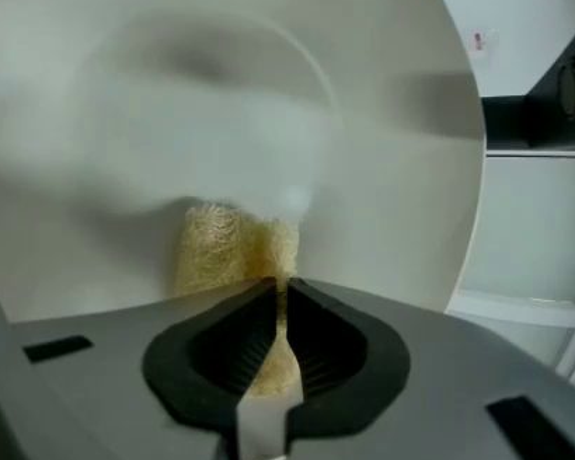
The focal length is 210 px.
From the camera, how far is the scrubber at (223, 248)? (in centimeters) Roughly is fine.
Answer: 12 cm
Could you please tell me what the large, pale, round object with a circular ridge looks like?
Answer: A plate or shallow dish
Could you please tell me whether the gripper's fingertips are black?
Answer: Yes, the gripper's fingertips are black.
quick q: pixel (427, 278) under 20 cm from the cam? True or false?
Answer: true
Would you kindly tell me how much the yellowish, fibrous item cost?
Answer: I'm afraid I can't tell its price from the photo.
